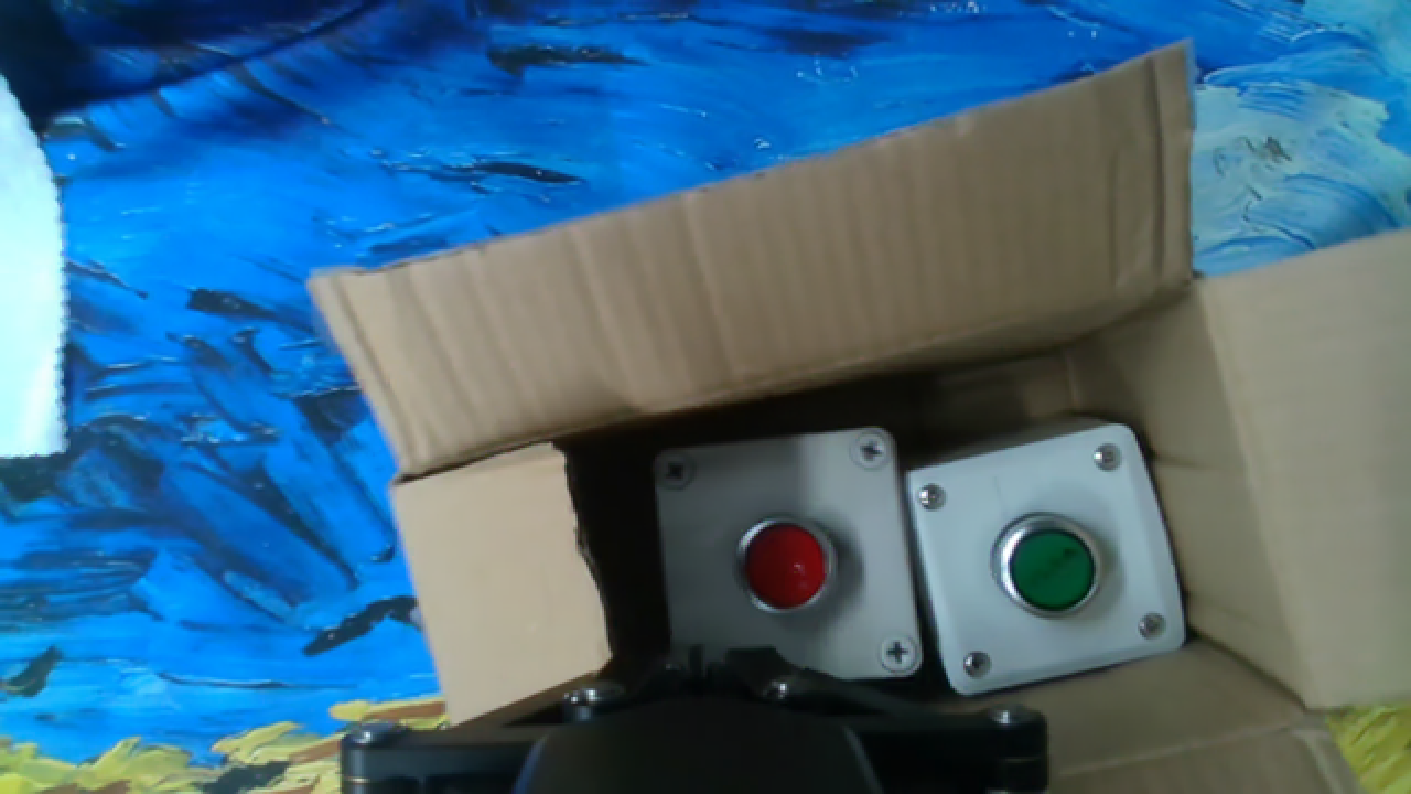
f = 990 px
the box near (929, 285) is the destination; in depth from the camera, the white cloth near (31, 223) goes closer
Horizontal centring requires the box near (929, 285) to move toward the left.
The move from the box near (929, 285) to the green button near (1050, 563) in camera left/right, up/down and forward/back is 0.047 meters to the right, 0.076 meters down and 0.055 meters forward.
For the red button near (785, 559) versus the white cloth near (31, 223) in the camera frame, the vertical direction is down.
